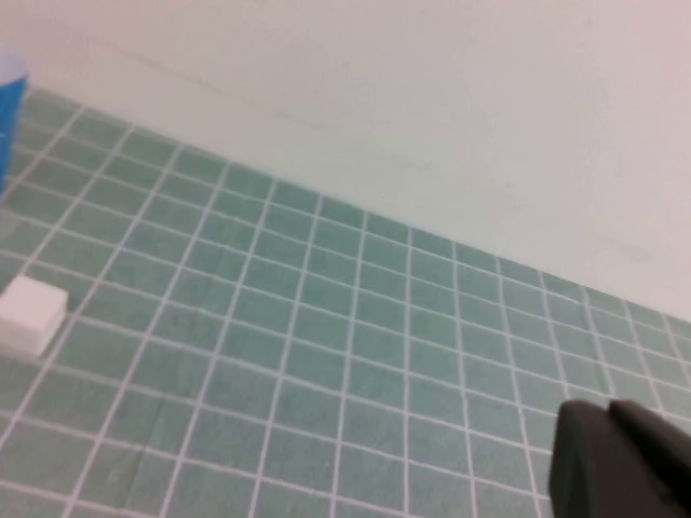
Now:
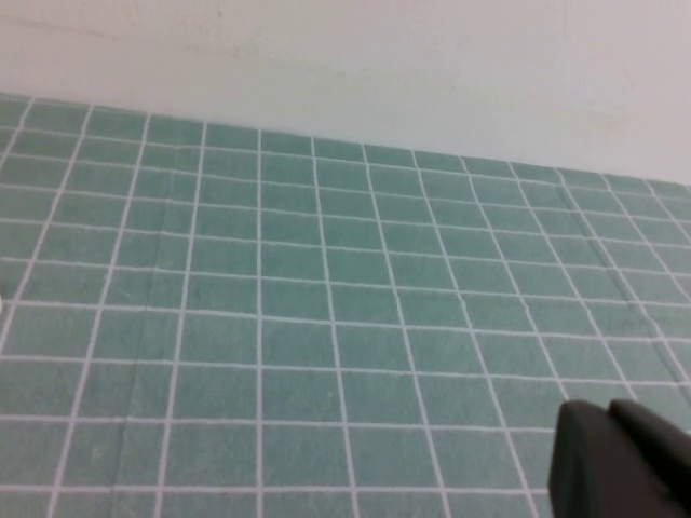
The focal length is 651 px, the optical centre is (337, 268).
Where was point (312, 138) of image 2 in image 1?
[366, 212]
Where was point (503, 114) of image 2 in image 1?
[545, 228]
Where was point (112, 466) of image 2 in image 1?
[127, 487]
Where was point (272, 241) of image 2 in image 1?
[308, 304]
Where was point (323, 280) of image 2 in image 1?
[345, 351]
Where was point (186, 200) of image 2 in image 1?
[242, 249]
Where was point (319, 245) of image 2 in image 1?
[348, 317]
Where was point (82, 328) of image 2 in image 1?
[127, 353]
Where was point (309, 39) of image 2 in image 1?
[383, 127]
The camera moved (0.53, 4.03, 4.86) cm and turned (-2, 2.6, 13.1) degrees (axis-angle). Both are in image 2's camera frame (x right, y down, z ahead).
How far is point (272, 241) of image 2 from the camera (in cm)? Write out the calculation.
Match in image 1: (308, 304)
Lens distortion: small
With the camera's turn undone = (308, 304) rotated by (2, -2.6, -13.1) degrees = (285, 291)
Parallax in y = 291 − 241 = 50 px
Pixels from centre = 291 − 268 = 23 px
Depth = (focal length × move down − pixels from centre × move ahead) ÷ parallax = (651 × 4.03 − 23 × 4.86) ÷ 50 = (2623.53 − 111.78) ÷ 50 = 2511.75 ÷ 50 = 50.2 cm
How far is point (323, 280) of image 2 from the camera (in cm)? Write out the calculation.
Match in image 1: (345, 351)
Lens distortion: small
With the camera's turn undone = (345, 351) rotated by (2, -2.6, -13.1) degrees = (332, 328)
Parallax in y = 328 − 280 = 48 px
Pixels from centre = 328 − 268 = 60 px
Depth = (focal length × move down − pixels from centre × move ahead) ÷ parallax = (651 × 4.03 − 60 × 4.86) ÷ 48 = (2623.53 − 291.6) ÷ 48 = 2331.93 ÷ 48 = 48.6 cm
